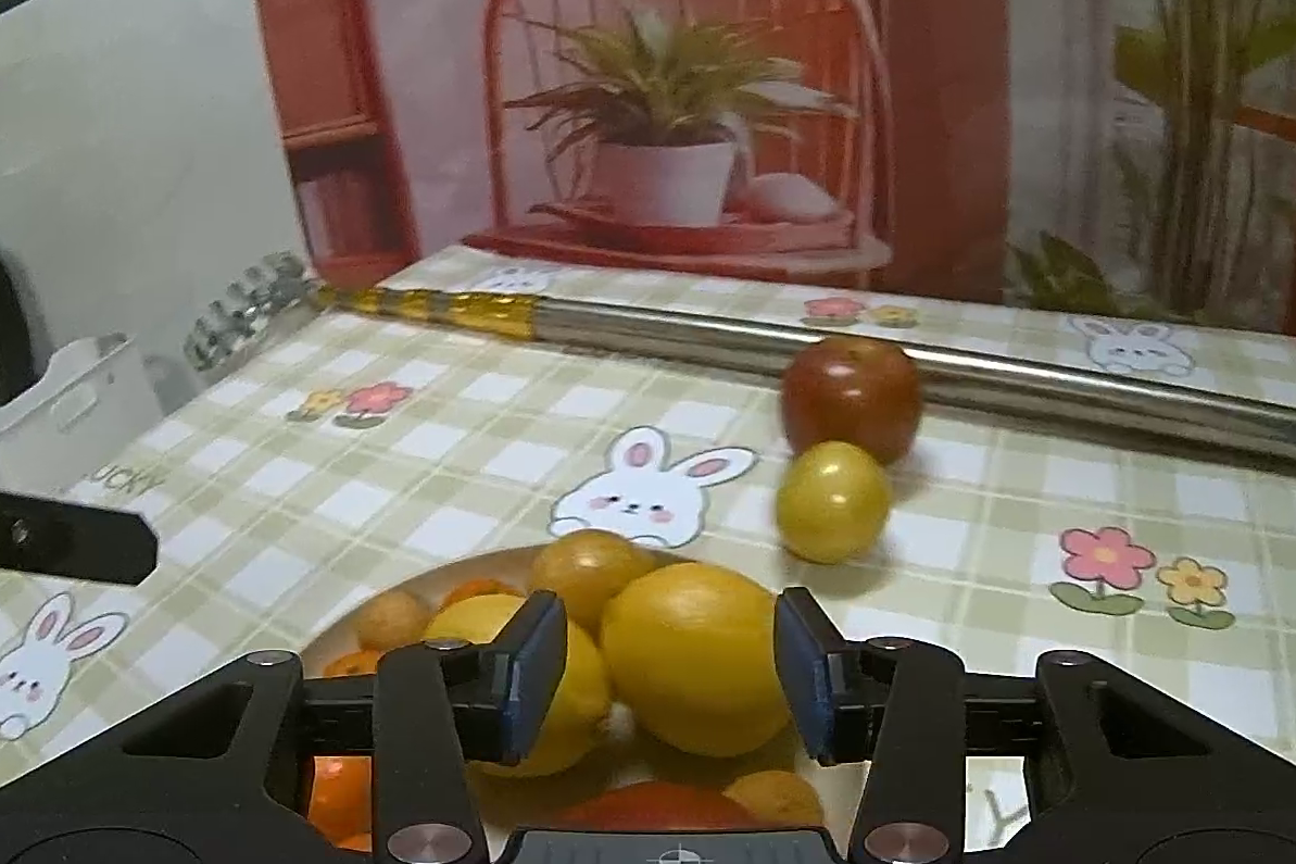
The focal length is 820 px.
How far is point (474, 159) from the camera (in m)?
0.848
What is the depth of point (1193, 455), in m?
0.346
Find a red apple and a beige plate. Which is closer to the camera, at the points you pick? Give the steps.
Red apple: at (843, 389), depth ≈ 34.6 cm
Beige plate: at (631, 758), depth ≈ 24.2 cm
Comparison: 24.2 < 34.6
Closer to the camera: beige plate
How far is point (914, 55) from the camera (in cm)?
63.9
